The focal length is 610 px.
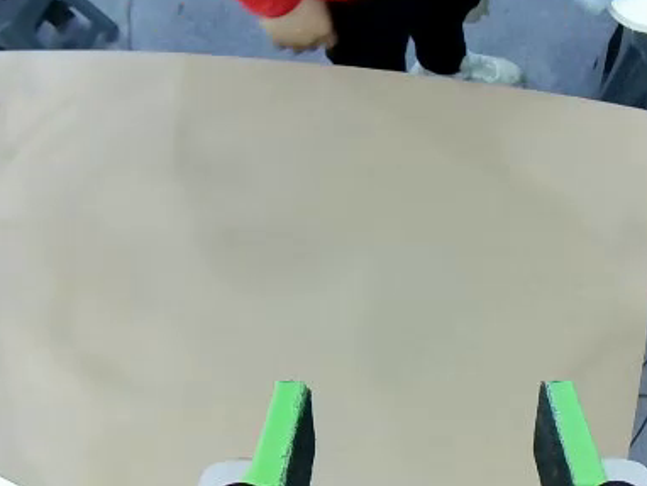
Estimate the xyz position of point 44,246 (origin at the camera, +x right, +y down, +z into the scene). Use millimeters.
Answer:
(-374, 2, 765)

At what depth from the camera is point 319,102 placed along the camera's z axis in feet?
2.386

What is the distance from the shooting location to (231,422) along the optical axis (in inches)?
25.33

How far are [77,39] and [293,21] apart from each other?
1.571 meters

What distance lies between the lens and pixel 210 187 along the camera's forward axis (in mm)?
727

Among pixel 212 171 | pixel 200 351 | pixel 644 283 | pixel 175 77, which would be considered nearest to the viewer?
pixel 644 283

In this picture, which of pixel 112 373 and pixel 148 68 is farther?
pixel 148 68

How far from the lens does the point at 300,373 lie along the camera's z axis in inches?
25.23

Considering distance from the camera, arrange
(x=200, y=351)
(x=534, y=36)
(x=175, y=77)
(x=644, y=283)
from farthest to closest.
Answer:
(x=534, y=36) → (x=175, y=77) → (x=200, y=351) → (x=644, y=283)

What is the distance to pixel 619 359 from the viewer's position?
56.6cm

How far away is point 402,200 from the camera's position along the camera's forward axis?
668 millimetres

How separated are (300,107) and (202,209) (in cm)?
16.9

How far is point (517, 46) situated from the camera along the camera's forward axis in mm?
1671

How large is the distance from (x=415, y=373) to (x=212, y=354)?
22.5 cm

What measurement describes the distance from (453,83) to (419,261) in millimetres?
220

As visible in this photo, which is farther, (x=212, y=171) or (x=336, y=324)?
(x=212, y=171)

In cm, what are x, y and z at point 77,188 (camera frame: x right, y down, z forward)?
(-33.1, -7.3, 77.6)

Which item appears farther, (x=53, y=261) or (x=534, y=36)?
(x=534, y=36)

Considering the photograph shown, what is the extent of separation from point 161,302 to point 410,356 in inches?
11.61

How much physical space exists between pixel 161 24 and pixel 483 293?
1.759 m

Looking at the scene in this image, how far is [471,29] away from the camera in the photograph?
1717 mm

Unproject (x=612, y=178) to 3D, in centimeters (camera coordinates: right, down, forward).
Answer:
(31.5, -7.3, 62.0)

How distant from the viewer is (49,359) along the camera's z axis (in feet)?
2.356
